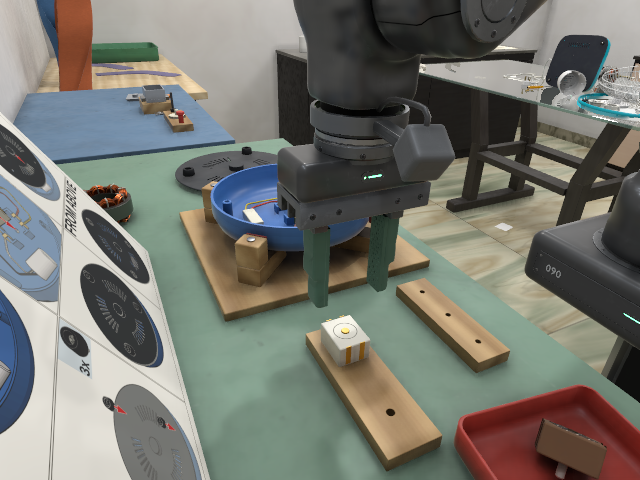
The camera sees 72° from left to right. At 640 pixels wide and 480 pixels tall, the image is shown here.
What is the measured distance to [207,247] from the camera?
587 millimetres

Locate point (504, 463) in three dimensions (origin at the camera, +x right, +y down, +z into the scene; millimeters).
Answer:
(139, 168, 333)

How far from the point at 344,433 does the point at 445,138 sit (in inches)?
9.72

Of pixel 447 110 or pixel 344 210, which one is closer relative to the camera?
pixel 344 210

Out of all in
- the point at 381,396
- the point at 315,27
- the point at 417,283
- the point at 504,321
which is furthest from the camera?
the point at 417,283

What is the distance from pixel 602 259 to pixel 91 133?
3.588ft

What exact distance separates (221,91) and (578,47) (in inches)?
81.97

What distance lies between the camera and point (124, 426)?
0.267m

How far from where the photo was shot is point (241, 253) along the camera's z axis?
0.494m

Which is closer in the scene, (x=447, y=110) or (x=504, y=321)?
(x=504, y=321)

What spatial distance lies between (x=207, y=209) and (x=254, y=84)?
2641mm

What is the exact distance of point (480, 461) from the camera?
1.012ft

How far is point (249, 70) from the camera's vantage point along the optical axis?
2.995 metres

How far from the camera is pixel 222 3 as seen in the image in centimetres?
274.3

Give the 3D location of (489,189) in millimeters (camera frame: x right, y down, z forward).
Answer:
(1128, -336, 2941)

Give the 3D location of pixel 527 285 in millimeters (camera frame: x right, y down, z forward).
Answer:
(928, 203, 1976)

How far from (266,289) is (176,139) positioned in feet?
2.207

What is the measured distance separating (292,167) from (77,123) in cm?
108.1

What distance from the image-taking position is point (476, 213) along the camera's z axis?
2.616 metres

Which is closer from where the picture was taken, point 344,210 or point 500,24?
point 500,24

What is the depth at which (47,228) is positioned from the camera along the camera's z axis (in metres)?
0.361

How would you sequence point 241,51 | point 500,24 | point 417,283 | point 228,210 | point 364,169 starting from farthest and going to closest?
point 241,51, point 228,210, point 417,283, point 364,169, point 500,24

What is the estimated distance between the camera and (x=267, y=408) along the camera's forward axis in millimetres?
377
